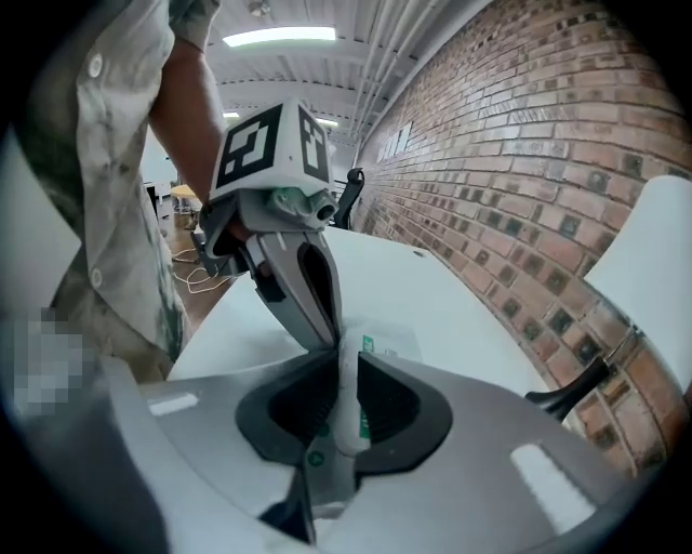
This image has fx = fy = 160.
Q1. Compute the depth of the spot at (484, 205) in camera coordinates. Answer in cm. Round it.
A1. around 42 centimetres

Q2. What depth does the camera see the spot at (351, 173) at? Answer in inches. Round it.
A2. around 64 inches

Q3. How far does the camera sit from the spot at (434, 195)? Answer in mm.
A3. around 721 millimetres

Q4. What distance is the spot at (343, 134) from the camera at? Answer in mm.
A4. around 3876 millimetres

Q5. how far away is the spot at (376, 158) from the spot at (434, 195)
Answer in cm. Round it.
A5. around 202 centimetres

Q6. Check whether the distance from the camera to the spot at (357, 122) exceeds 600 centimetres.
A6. no

